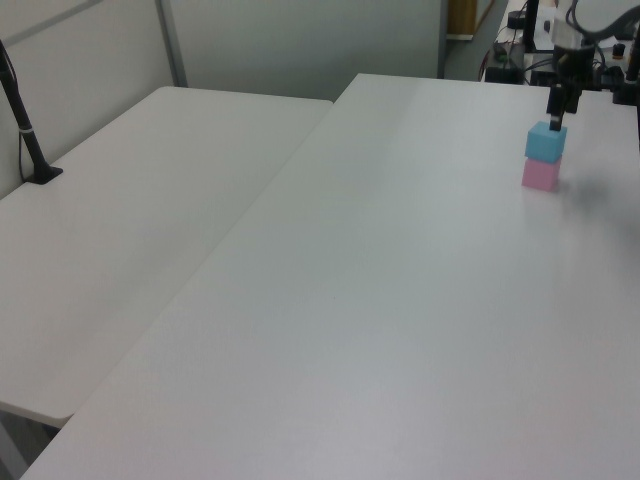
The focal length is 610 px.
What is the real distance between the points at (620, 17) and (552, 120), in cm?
27.9
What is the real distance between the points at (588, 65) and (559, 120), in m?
0.12
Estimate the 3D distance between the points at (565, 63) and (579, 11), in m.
0.17
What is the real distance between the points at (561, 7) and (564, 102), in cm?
18.0
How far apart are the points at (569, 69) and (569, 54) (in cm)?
2.9
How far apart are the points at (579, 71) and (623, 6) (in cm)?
21.4
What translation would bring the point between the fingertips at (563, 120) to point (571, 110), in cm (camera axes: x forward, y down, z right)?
2.3, -2.6, 2.6
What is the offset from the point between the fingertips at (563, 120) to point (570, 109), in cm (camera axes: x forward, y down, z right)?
2.3, -2.8, 2.4
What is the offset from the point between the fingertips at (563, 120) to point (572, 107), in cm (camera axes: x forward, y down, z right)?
1.8, -3.1, 2.6
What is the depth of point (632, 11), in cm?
95.8
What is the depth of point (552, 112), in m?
1.20
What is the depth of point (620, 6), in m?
0.96
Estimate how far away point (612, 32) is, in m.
1.00
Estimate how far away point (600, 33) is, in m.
1.01
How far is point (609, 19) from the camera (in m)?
0.98
